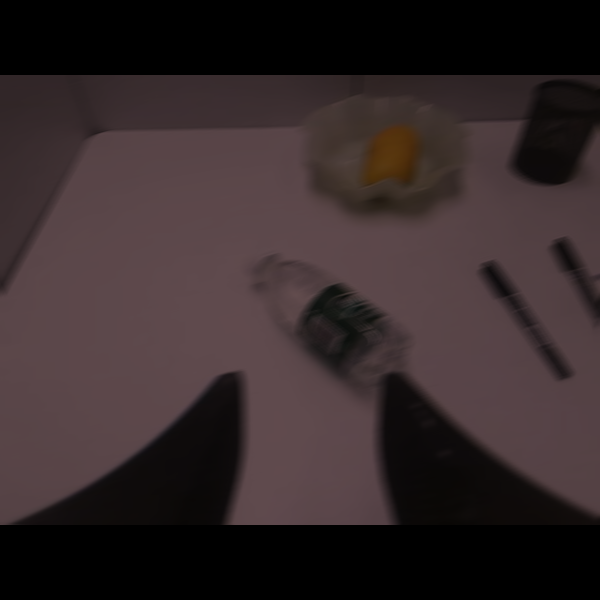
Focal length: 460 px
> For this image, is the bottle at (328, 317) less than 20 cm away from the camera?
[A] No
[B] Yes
A
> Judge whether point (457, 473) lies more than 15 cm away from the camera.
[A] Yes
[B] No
B
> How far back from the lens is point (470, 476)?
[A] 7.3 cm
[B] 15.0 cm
A
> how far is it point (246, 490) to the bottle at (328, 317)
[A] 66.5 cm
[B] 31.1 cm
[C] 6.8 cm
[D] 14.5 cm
D
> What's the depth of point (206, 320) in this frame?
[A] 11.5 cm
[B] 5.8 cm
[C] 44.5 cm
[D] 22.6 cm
C
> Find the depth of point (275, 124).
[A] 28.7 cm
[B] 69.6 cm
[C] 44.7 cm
B
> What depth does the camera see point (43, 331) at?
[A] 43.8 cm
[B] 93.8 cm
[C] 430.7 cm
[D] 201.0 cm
A
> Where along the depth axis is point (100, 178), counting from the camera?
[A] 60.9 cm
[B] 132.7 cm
A
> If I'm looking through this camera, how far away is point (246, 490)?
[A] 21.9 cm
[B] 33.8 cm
B
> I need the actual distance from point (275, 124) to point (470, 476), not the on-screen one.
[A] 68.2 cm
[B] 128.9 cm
A
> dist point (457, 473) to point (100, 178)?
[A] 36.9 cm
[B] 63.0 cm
B
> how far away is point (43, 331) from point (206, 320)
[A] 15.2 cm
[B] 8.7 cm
A
